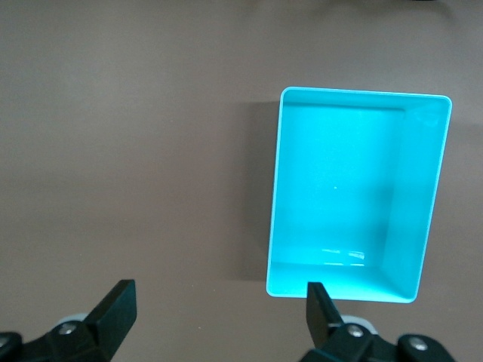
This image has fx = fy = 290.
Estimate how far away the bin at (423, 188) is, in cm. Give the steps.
Actual size ≈ 24.9 cm
Edge pixels: (273, 190), (434, 201)
Size in pixels = √((434 − 273)² + (201 − 190)²) = 161 px
Depth = focal length × actual size / size in pixels = 290 × 24.9 / 161 = 44.9 cm
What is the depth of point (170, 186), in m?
0.53
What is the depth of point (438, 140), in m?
0.42
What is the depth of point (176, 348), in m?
0.59
